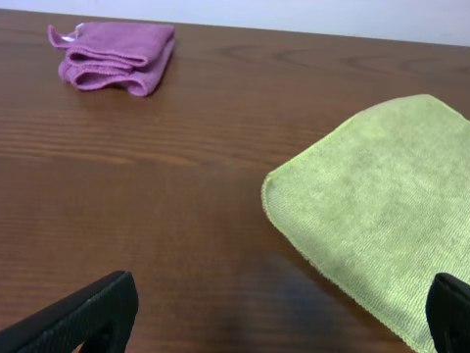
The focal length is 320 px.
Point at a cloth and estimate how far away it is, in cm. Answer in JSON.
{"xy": [118, 52], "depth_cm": 36.6}
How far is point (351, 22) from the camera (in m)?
0.584
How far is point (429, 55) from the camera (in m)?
0.559
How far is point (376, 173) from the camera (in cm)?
33.1
